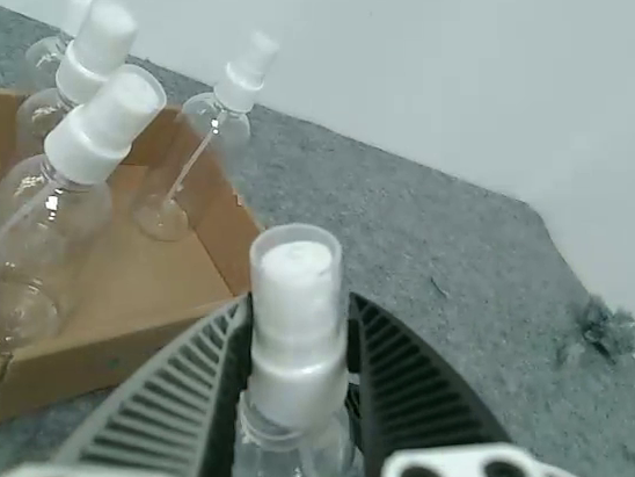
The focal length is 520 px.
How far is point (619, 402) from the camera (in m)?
0.572
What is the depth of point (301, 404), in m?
0.125
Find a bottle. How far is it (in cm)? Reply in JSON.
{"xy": [212, 135], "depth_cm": 36.4}
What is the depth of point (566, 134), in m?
0.777
